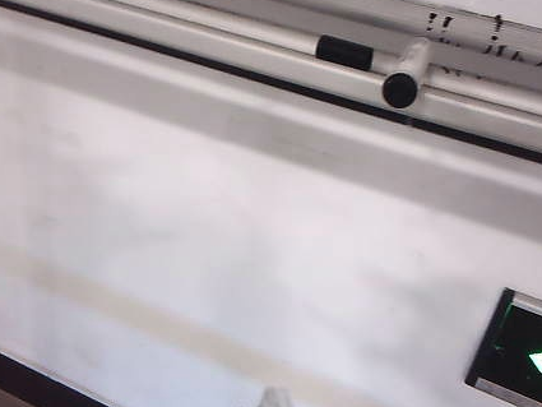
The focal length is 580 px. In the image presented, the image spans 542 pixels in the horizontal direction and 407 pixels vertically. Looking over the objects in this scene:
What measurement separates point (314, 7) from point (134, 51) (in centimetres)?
48.2

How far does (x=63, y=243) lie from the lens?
106.0 centimetres

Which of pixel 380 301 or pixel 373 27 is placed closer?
pixel 373 27

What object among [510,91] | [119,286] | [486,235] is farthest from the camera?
[119,286]

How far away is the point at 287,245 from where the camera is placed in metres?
0.841

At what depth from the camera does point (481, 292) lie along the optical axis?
0.740m

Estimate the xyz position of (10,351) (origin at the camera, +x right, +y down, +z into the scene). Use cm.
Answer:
(-58.2, 33.2, 134.0)

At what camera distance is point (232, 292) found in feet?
3.057

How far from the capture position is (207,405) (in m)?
1.099

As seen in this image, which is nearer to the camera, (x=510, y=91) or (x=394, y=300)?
(x=510, y=91)

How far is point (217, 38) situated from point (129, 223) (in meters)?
0.639

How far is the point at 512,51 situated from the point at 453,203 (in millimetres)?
395

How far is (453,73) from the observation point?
1.078 ft

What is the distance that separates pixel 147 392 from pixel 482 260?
746 millimetres

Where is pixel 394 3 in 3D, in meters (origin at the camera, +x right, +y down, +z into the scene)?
(0.075, -0.122, 0.352)

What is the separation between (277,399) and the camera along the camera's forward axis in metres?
1.002

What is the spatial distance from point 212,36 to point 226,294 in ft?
2.051

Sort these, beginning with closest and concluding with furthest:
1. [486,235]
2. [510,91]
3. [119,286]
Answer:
[510,91], [486,235], [119,286]

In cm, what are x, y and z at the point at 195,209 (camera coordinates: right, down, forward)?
(-11.3, 1.0, 88.4)

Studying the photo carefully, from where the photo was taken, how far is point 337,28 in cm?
36.5

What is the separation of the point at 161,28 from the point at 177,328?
0.741 m

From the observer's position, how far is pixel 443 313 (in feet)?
2.553

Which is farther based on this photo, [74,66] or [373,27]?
[74,66]
